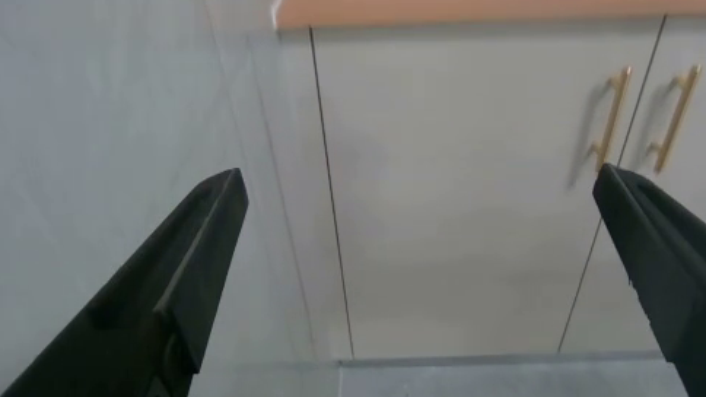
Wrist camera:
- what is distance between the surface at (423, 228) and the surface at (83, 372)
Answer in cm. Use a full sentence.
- Measured point to point, the surface at (423, 228) and the surface at (83, 372) are 63.5 cm apart.
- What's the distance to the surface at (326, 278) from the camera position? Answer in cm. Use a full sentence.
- In camera coordinates, the surface at (326, 278) has a depth of 75.1 cm.
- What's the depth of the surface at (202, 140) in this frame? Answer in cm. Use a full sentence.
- The z-distance from the camera to the surface at (202, 140) is 31.6 cm.
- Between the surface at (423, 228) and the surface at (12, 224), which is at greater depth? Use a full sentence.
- Between the surface at (423, 228) and the surface at (12, 224), the one lying at greater depth is the surface at (423, 228).
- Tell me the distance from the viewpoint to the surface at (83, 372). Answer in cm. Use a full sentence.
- Seen from the camera, the surface at (83, 372) lies at a depth of 7.1 cm.
